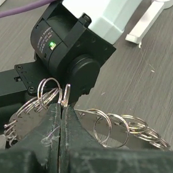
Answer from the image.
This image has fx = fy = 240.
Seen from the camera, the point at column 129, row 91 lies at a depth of 0.541 m.
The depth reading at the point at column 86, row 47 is 0.231 m.
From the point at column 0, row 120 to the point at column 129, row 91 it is 0.350 m.
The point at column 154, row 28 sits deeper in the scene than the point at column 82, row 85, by 0.388 m.
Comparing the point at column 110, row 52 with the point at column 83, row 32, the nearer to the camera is the point at column 83, row 32.
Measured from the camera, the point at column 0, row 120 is 0.243 m away.
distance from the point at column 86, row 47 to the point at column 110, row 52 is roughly 0.033 m
